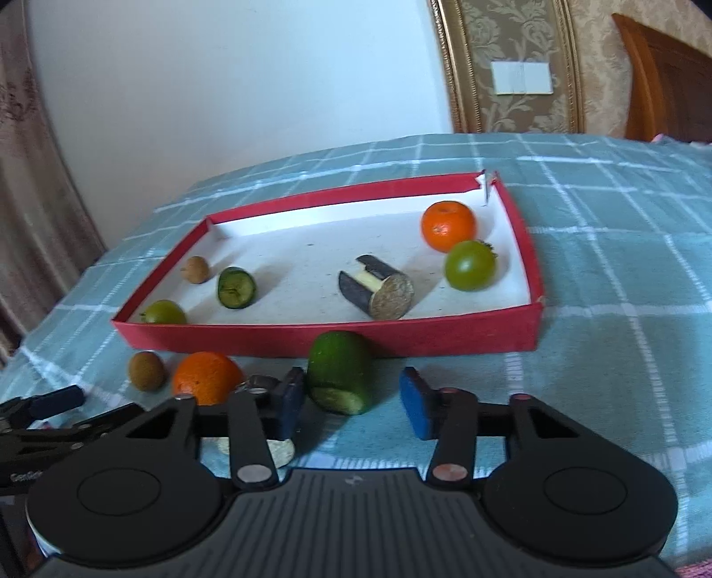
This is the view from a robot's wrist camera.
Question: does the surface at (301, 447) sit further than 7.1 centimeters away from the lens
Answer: yes

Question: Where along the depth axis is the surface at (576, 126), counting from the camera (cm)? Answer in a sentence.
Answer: The camera is 68.0 centimeters from the surface at (576, 126).

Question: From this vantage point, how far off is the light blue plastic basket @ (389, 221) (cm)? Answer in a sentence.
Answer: I'd need a view that shows the light blue plastic basket, and this one doesn't.

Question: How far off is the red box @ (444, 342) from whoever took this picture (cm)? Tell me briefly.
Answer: Close to 16.4 centimeters.

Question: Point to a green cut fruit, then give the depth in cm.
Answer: (340, 377), 14.5 centimeters

